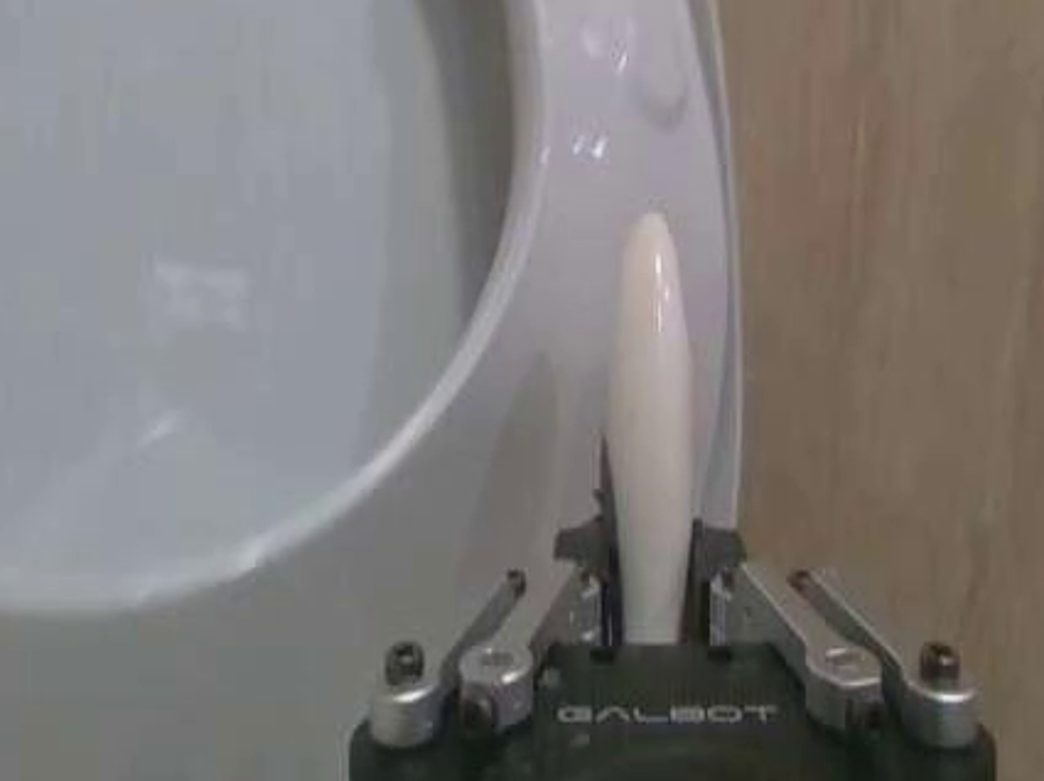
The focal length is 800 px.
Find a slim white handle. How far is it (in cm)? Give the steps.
Pixel: (652, 389)
Opposite edges: (605, 429), (693, 429)
Apparent span = 693 − 605 = 88 px
Real span ≈ 1.9 cm
Depth = focal length × real span ÷ apparent span = 800 × 1.9 ÷ 88 = 17.3 cm
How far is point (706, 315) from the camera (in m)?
0.283
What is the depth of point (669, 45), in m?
0.295
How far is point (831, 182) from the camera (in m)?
0.553
